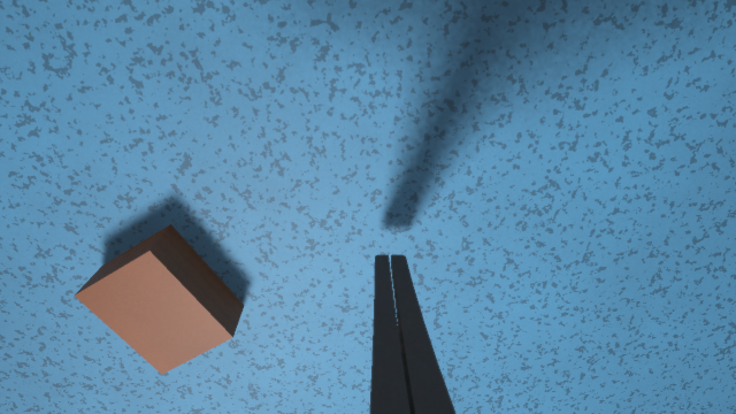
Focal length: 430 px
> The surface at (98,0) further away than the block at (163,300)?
no
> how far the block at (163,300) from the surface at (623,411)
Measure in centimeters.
19.2
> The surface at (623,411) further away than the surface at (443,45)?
yes
